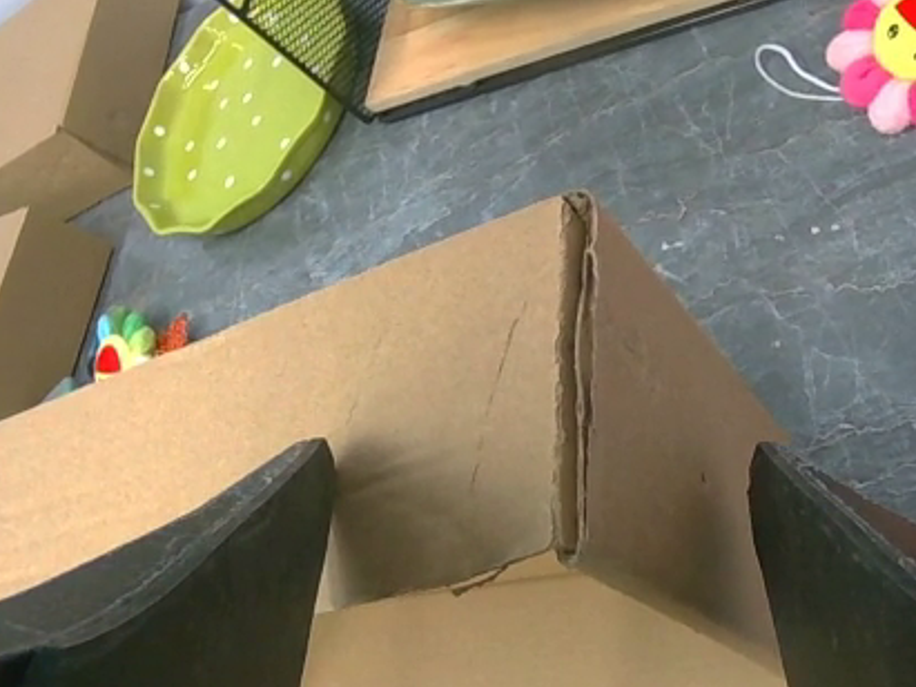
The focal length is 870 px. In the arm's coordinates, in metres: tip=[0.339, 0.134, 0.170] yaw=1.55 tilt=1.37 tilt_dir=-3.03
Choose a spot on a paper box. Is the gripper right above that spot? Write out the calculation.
Paper box: pixel (542, 433)
Going straight down, the gripper lands at: (544, 462)
Offset right in the image ~ 0.012 m
Offset up in the image ~ -0.003 m
Image right, in the arm's axes = (cos(yaw), sin(yaw)) = (cos(1.55), sin(1.55)) = (0.021, 1.000)
Image up, in the arm's axes = (-sin(yaw), cos(yaw)) = (-1.000, 0.021)
Move = offset right * image right + offset up * image up = 0.012 * (0.021, 1.000) + (-0.003) * (-1.000, 0.021) = (0.003, 0.012) m
Target = tip + move = (0.339, 0.134) + (0.003, 0.012) = (0.342, 0.146) m
Distance to move = sqrt(0.003**2 + 0.012**2) = 0.012 m
Lined up (within 0.02 m)? 0.012 < 0.02, so yes
